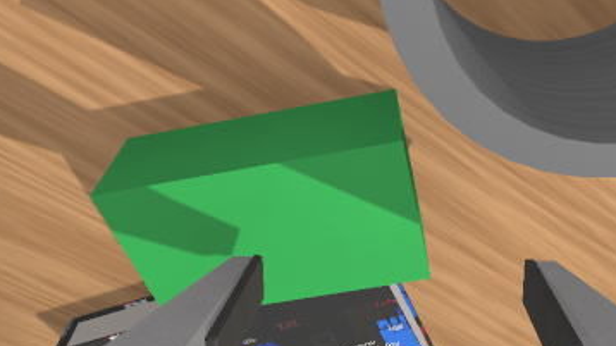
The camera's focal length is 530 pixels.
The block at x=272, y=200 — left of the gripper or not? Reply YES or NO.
YES
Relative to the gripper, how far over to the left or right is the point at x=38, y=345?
left by 0.134 m
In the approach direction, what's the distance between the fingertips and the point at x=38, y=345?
0.053 m
